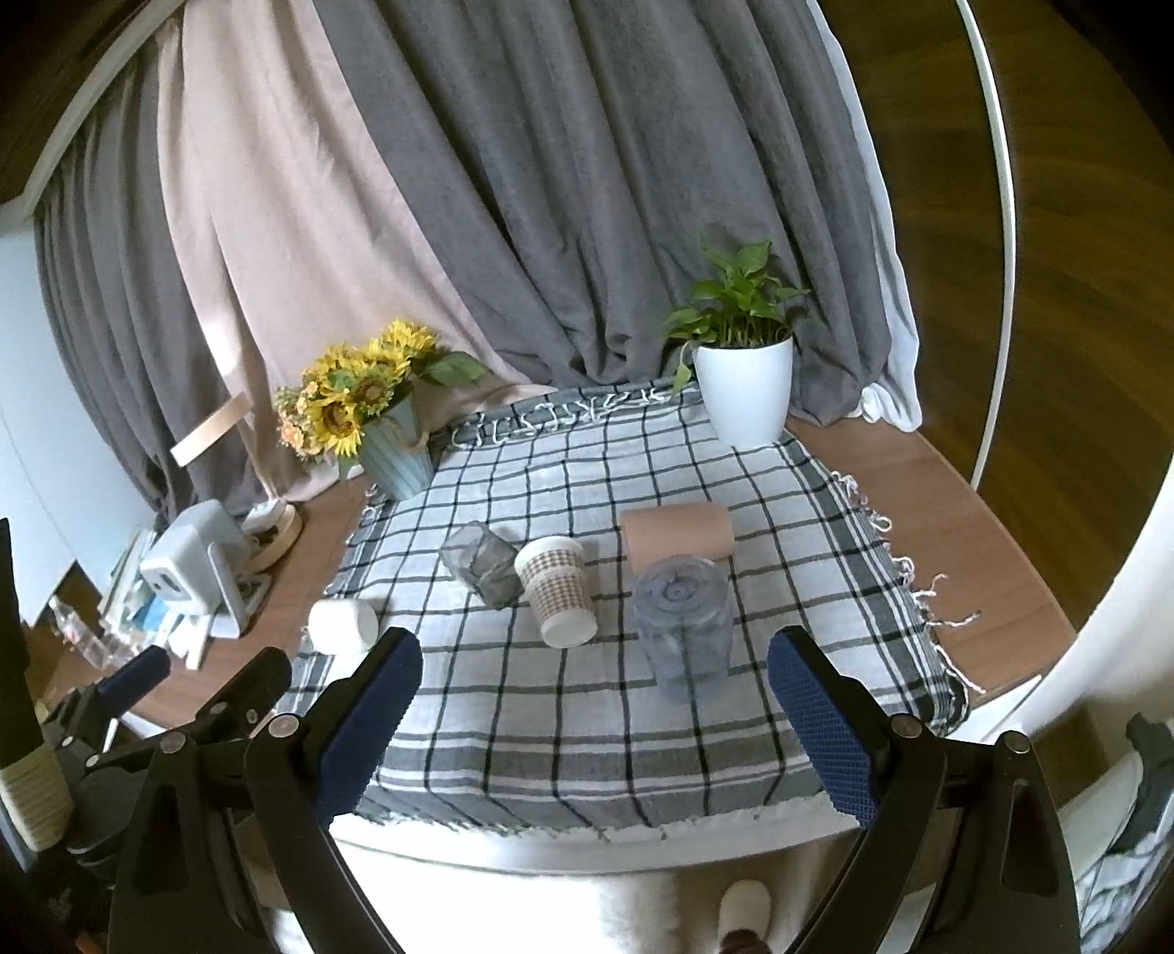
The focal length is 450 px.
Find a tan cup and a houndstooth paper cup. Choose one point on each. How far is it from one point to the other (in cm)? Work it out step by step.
Tan cup: pixel (676, 533), depth ~ 42.8 cm
Houndstooth paper cup: pixel (560, 589), depth ~ 40.7 cm
Offset across the image ~ 12.0 cm
Depth offset = 42.8 - 40.7 = 2.1 cm
Straight-line distance = sqrt(offset across the image**2 + depth offset**2) = sqrt(12.0**2 + 2.1**2) = 12.2 cm
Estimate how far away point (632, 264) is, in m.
0.578
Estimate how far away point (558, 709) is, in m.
0.367
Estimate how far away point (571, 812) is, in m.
0.317
